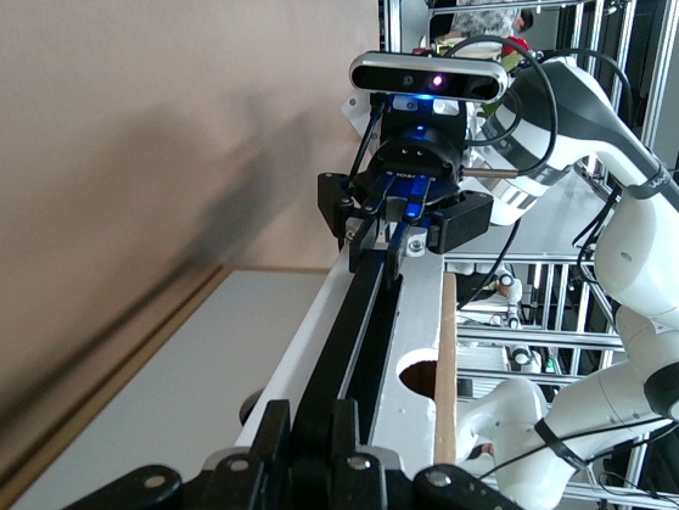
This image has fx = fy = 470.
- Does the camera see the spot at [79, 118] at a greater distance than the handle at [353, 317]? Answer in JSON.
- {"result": true}
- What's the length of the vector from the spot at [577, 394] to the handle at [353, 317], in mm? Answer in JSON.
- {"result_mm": 724}
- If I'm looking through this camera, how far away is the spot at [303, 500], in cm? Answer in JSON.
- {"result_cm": 14.0}
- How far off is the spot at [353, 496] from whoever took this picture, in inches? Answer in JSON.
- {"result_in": 4.0}
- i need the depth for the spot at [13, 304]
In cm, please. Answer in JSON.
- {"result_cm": 22.4}
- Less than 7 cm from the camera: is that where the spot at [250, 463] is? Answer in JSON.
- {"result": false}
